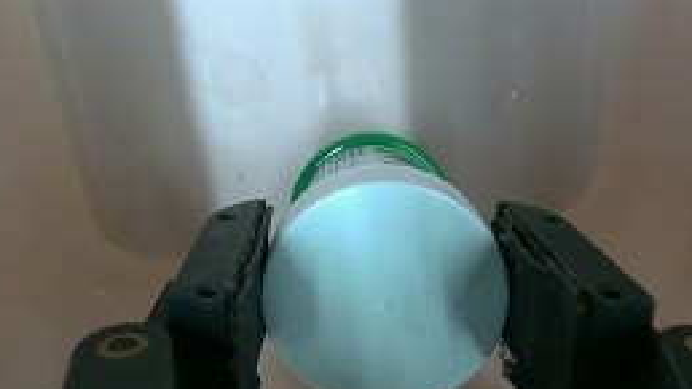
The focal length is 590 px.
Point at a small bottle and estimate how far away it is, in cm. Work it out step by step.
Pixel: (384, 307)
Endpoints: (275, 246), (505, 309)
Apparent size = √((505 − 275)² + (309 − 246)²) = 238 px
Physical size ≈ 3.3 cm
Distance = focal length × physical size ÷ apparent size = 590 × 3.3 ÷ 238 = 8.2 cm
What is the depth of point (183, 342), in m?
0.07
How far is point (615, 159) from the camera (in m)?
0.16
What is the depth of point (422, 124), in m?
0.16
